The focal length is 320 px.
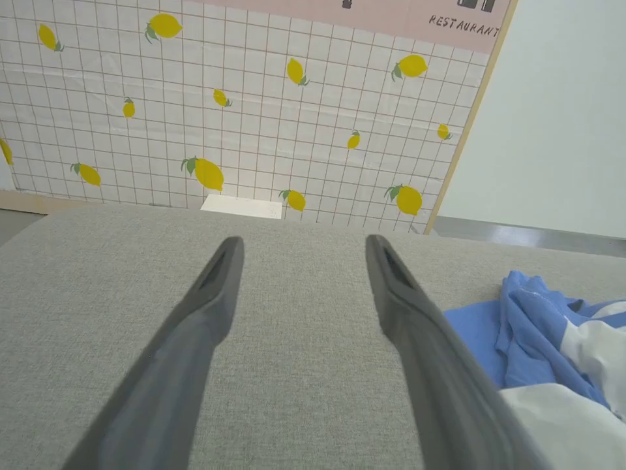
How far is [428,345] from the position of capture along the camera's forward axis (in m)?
0.075

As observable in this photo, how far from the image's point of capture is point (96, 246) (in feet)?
1.048

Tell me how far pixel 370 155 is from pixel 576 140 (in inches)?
30.40

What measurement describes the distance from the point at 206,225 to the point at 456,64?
2.451 ft

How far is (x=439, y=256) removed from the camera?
402 mm

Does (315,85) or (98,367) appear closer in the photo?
(98,367)

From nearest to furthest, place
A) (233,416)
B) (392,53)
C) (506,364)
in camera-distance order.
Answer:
(233,416)
(506,364)
(392,53)

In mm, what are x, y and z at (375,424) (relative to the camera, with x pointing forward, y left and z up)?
(205, -39, -119)

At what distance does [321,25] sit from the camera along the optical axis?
28.15 inches

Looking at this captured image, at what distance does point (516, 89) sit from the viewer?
999 mm

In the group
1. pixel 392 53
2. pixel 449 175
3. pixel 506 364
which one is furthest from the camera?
pixel 449 175

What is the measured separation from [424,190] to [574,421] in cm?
82.8

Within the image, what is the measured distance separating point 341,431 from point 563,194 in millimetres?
1385

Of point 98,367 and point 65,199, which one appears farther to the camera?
point 65,199

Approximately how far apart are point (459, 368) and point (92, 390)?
0.220 metres

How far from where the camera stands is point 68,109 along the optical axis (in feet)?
2.494

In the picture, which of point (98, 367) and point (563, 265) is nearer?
point (98, 367)

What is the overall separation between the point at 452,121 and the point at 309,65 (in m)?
0.405

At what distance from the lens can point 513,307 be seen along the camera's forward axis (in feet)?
0.933

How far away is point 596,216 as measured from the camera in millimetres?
1274

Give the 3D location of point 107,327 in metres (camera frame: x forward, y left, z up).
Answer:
(0.232, 0.156, -0.070)

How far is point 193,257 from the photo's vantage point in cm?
32.0

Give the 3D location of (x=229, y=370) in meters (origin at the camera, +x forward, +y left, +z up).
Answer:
(0.218, 0.058, -0.093)
